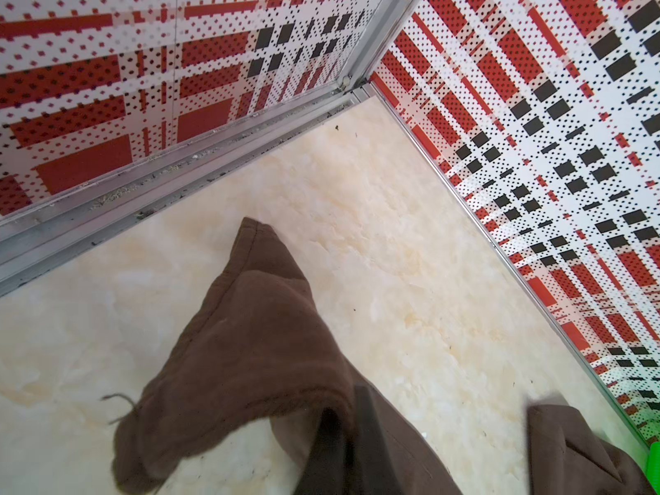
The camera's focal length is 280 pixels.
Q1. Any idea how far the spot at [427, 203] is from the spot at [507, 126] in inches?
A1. 6.6in.

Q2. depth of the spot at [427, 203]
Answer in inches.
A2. 16.7in.

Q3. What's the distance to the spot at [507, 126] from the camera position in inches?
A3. 16.3in.

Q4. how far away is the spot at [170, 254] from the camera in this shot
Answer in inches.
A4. 9.3in.

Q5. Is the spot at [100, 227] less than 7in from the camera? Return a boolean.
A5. False

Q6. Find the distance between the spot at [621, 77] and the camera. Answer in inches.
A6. 12.3in.

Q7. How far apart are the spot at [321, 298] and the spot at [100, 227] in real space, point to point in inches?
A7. 7.7in.

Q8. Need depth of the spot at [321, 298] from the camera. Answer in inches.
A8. 11.3in.

